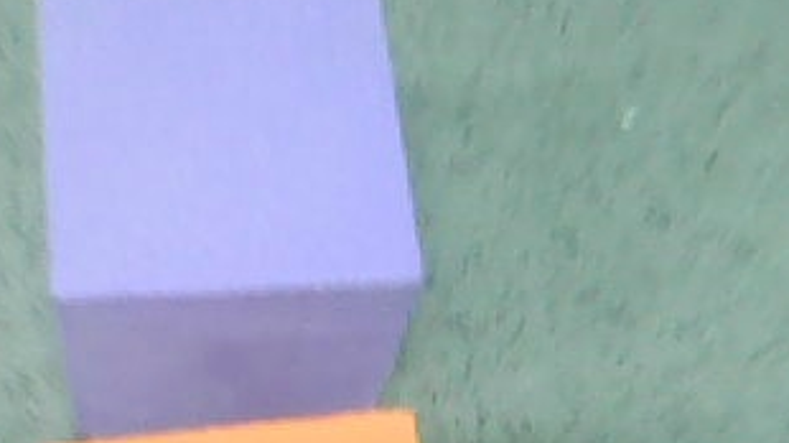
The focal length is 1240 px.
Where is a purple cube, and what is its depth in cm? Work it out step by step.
Location: (230, 202)
Edges: (50, 211), (411, 193)
Size in the image = sqrt((411 - 50)^2 + (211 - 193)^2) = 361 px
Physical size ≈ 6.0 cm
Distance from the camera = focal length * physical size / size in the image = 1240 * 6.0 / 361 = 20.6 cm
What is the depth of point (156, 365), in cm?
22.3
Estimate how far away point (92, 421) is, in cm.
24.3
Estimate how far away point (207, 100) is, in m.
0.213
